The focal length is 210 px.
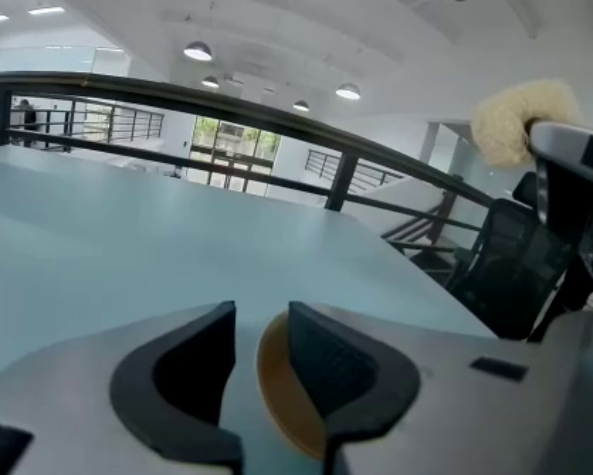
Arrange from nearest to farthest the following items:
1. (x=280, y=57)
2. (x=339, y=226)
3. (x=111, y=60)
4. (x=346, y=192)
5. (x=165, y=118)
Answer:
(x=339, y=226) → (x=346, y=192) → (x=111, y=60) → (x=280, y=57) → (x=165, y=118)

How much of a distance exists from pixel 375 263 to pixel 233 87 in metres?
7.306

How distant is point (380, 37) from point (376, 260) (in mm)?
4988

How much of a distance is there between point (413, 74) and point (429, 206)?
3000 millimetres

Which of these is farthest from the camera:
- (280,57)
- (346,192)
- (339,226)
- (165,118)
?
(165,118)

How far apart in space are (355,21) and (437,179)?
410.8 centimetres

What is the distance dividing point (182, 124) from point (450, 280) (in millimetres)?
8130

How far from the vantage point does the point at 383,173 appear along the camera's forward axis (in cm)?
484.6

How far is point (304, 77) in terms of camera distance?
5.353 meters

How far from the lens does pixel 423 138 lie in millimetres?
3887

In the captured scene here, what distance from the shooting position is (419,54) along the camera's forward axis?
10.825 ft

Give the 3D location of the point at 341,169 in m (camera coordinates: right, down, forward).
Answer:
(0.182, -0.264, 0.825)

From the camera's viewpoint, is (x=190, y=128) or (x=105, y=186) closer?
(x=105, y=186)

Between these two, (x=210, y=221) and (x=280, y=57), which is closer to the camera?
(x=210, y=221)

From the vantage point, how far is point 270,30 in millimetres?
3380

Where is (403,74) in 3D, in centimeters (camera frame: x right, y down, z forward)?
(265.3, -361.1, 396.6)

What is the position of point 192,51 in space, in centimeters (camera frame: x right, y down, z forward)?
(-170.1, -316.2, 254.7)

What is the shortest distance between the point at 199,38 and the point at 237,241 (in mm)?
6504

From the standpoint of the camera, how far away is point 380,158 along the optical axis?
82.8cm

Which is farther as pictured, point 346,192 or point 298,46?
point 298,46

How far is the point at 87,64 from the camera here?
2454mm

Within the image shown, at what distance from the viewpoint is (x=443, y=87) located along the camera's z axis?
3.175 m

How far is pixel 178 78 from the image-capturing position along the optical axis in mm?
4810
